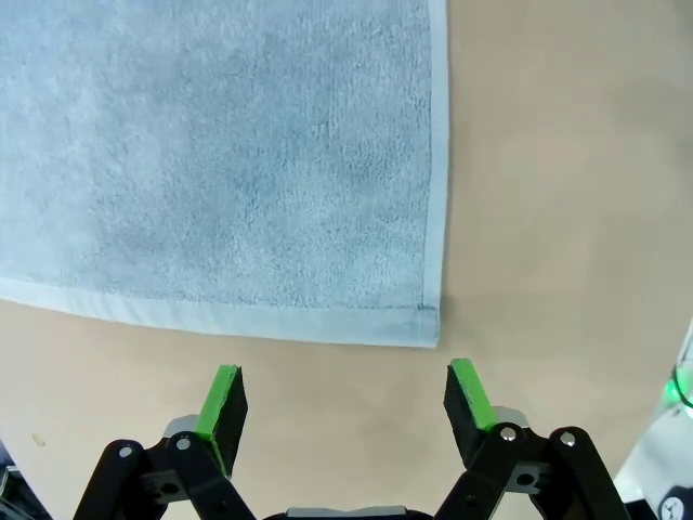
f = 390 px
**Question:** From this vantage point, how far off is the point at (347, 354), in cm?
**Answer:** 18.8 centimeters

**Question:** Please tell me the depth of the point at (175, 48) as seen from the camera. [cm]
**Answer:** 14.4 centimeters

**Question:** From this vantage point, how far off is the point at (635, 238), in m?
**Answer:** 0.151 meters

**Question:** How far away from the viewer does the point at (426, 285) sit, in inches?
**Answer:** 6.7 inches

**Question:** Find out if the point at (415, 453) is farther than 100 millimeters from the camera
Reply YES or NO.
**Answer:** YES

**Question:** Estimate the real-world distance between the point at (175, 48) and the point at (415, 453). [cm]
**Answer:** 24.3 centimeters

